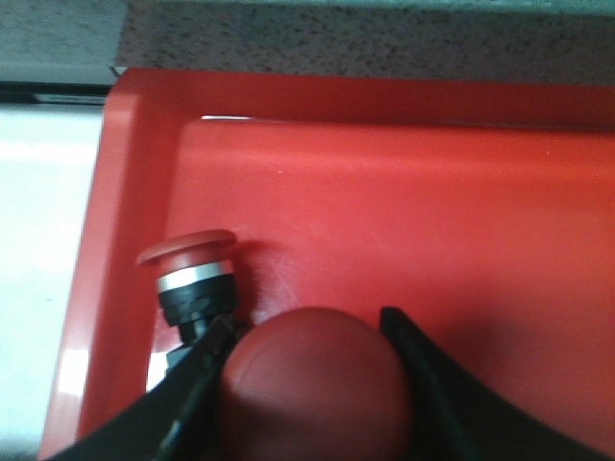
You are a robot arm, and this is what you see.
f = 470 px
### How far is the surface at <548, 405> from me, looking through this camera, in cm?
19.0 cm or so.

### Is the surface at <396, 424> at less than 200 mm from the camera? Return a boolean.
true

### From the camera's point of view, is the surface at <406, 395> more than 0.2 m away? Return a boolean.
false

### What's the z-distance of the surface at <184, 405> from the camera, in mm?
I'd estimate 75 mm.

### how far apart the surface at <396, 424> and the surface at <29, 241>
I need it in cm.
I'd say 19.5 cm.

